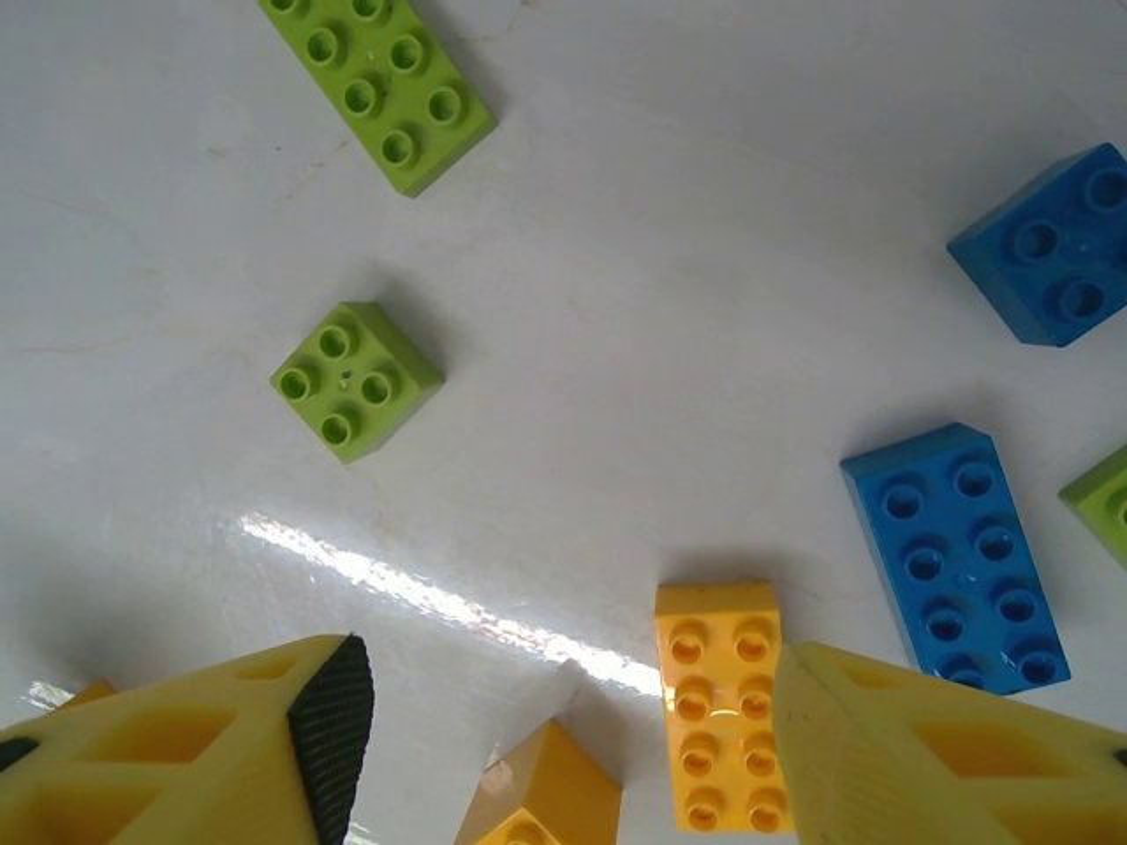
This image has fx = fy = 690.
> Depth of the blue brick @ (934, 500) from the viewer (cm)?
It's 16.2 cm away.
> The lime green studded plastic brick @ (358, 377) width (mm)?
35 mm or so.
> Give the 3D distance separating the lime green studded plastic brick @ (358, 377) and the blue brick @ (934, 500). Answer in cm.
It comes to 14.6 cm.
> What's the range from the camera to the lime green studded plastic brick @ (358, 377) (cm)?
It's about 18.2 cm away.
